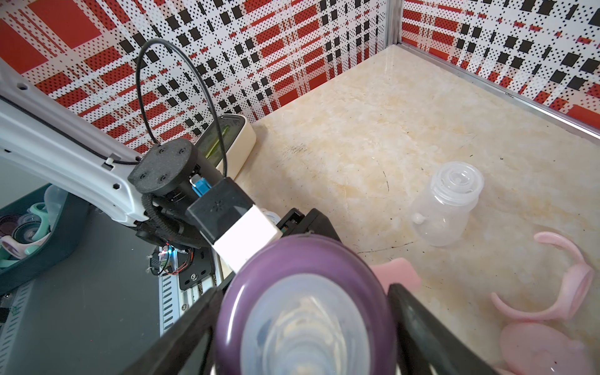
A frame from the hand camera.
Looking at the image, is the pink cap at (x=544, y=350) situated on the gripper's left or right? right
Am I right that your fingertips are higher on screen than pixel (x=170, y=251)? no
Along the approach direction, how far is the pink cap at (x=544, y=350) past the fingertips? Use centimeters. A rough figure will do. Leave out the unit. 7
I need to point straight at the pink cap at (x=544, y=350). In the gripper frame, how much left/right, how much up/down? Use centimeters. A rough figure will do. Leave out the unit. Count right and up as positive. (27, -17)
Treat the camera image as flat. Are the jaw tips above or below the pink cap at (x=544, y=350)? above
